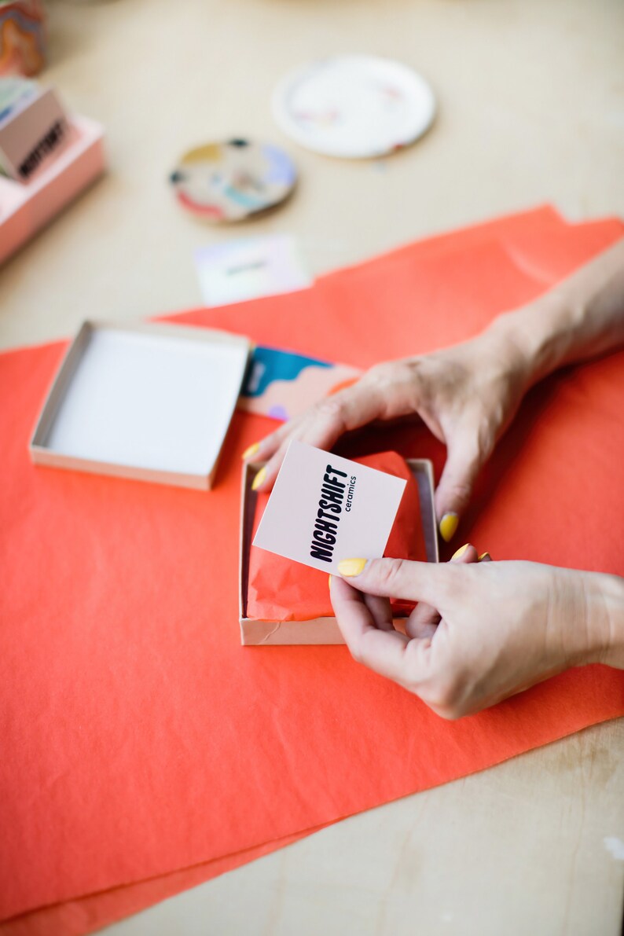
Query: Any idea how far the open box lid at (142,401) is from the surface at (355,37)? Give it in inches. Answer in a sentence.
Result: They're about 15.0 inches apart.
Query: Find the depth of the small white card at (328,510). Give it in inches. Answer in a sentence.
Result: It's roughly 16.0 inches from the lens.
Query: depth of the surface at (480,60)
Give it in inches. Tell me briefly.
Result: Close to 28.8 inches.
Query: The open box lid at (142,401) or the cardboard box base at (313,625): which one is farther away from the camera? Answer in a sentence.
Result: My answer is the open box lid.
